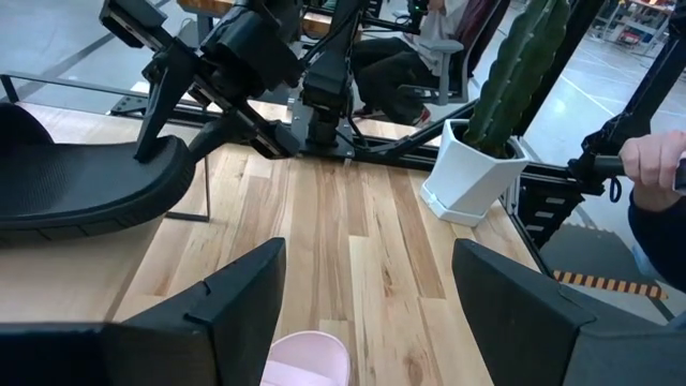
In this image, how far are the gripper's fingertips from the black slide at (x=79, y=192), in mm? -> I'd put it at 265 millimeters.
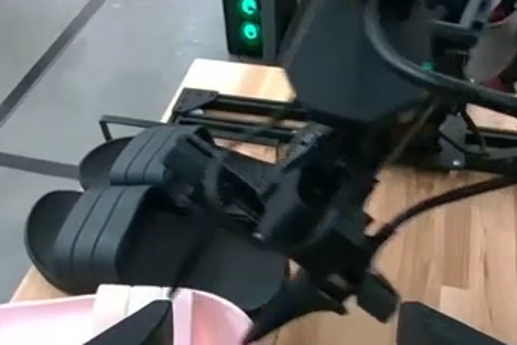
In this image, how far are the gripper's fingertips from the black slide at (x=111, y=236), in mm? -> I'd put it at 334 millimeters.
